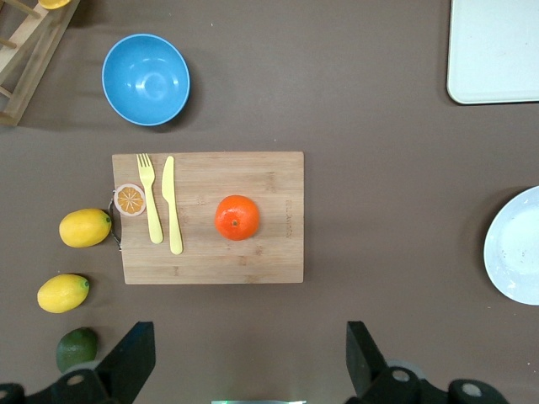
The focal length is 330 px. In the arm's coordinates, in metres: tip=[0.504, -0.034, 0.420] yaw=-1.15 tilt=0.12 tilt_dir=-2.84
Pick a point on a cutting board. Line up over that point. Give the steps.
Cutting board: at (268, 177)
Spot straight below the gripper: (269, 191)
Gap right in the picture ~ -0.002 m
Gap up in the picture ~ 0.025 m
Picture right, in the arm's axes = (cos(yaw), sin(yaw)) = (cos(-1.15), sin(-1.15)) = (0.408, -0.913)
Picture up, in the arm's axes = (-sin(yaw), cos(yaw)) = (0.913, 0.408)
Move = gap right * picture right + gap up * picture up = -0.002 * (0.408, -0.913) + 0.025 * (0.913, 0.408) = (0.022, 0.012) m
New position = tip + move = (0.504, -0.034) + (0.022, 0.012) = (0.526, -0.022) m
Length of the move = sqrt(0.022**2 + 0.012**2) = 0.025 m
Already lined up (within 0.02 m)? 0.025 >= 0.02, so no
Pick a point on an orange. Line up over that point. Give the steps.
Orange: at (237, 215)
Spot straight below the gripper: (269, 191)
Gap right in the picture ~ -0.052 m
Gap up in the picture ~ -0.027 m
Picture right, in the arm's axes = (cos(yaw), sin(yaw)) = (cos(-1.15), sin(-1.15)) = (0.408, -0.913)
Picture up, in the arm's axes = (-sin(yaw), cos(yaw)) = (0.913, 0.408)
Move = gap right * picture right + gap up * picture up = -0.052 * (0.408, -0.913) + (-0.027) * (0.913, 0.408) = (-0.046, 0.036) m
New position = tip + move = (0.504, -0.034) + (-0.046, 0.036) = (0.458, 0.002) m
Length of the move = sqrt((-0.046)**2 + 0.036**2) = 0.058 m
Already lined up (within 0.02 m)? 0.058 >= 0.02, so no
